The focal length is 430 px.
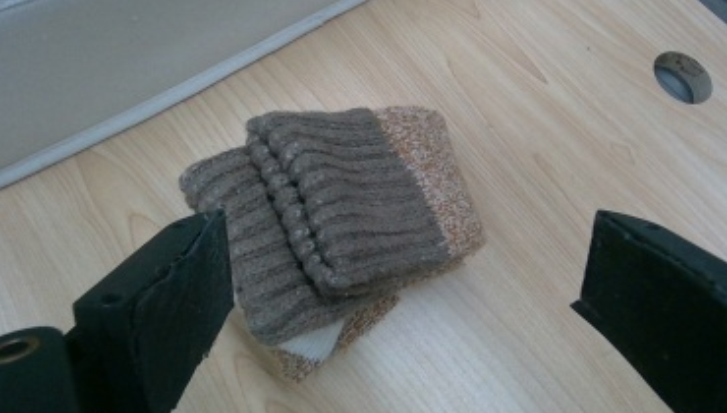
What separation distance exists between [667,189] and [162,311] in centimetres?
33.3

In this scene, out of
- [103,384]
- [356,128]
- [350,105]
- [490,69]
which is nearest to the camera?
[103,384]

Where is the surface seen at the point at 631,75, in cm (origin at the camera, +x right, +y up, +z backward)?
(20.8, 10.2, -32.5)

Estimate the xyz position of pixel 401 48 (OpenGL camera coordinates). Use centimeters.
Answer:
(2.8, 11.4, -30.5)

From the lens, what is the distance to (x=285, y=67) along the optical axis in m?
0.287

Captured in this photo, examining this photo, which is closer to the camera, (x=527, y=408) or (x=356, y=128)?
(x=356, y=128)

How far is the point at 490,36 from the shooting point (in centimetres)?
32.0

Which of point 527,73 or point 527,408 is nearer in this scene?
point 527,408

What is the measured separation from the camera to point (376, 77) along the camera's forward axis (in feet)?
0.963

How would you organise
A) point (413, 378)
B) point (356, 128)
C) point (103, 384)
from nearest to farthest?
point (103, 384)
point (356, 128)
point (413, 378)

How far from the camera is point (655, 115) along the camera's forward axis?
31.4 cm

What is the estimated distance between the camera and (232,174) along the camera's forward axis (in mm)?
172

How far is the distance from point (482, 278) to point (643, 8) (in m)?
0.285

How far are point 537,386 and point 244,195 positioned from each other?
0.190 metres

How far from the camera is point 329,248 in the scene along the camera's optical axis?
155 mm

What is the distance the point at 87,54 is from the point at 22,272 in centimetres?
11.7

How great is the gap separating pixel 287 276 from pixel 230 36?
171 mm

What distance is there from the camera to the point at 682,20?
0.354m

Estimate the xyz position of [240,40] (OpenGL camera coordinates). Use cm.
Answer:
(-7.7, 10.4, -26.6)

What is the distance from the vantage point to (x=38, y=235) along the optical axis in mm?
230

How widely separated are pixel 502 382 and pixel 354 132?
0.158 meters

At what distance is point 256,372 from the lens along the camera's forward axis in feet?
0.723

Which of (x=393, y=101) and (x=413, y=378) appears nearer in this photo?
(x=413, y=378)
